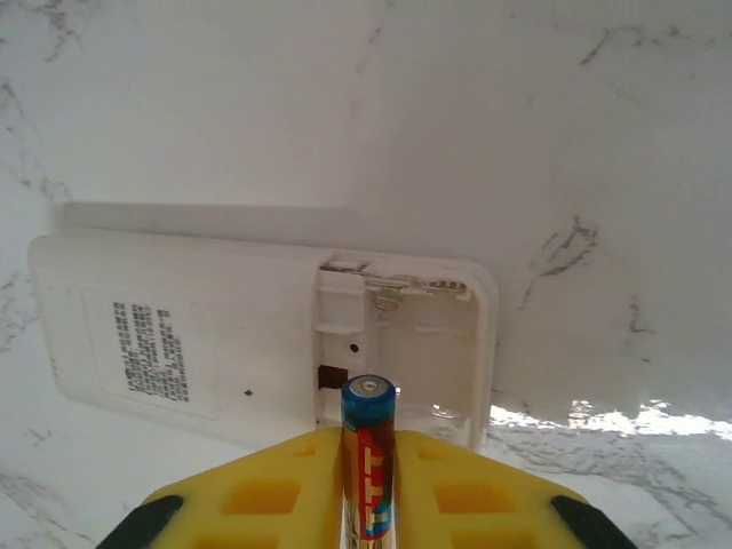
Seen from the camera, the white remote control at (184, 332) lies further off than the batteries at (367, 456) by about 2.4 cm.
Between point (60, 31) and point (374, 144), the greater distance from the camera belongs to point (60, 31).
The straight-line distance between the white remote control at (184, 332) and the batteries at (367, 456) is 5.4 cm.
Looking at point (77, 278) and point (627, 223), the camera sits closer to point (627, 223).
Relative to the camera, point (448, 42) sits at a depth of 8.8 cm.
Measured from the camera, point (370, 178) is 10.1 cm away.
From the viewpoint of this photo, point (516, 167) is 9.0 cm away.
